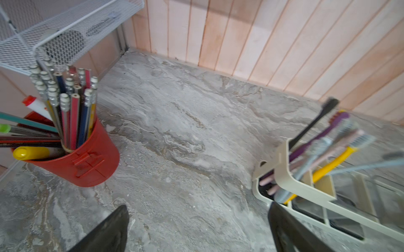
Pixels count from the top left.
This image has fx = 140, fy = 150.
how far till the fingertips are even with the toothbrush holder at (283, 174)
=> That'd be 10.4 cm.
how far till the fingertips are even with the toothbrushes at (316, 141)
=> That'd be 9.8 cm.
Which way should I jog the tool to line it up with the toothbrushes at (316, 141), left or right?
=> Right, judging by the image.
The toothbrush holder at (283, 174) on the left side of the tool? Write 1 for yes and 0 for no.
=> 0
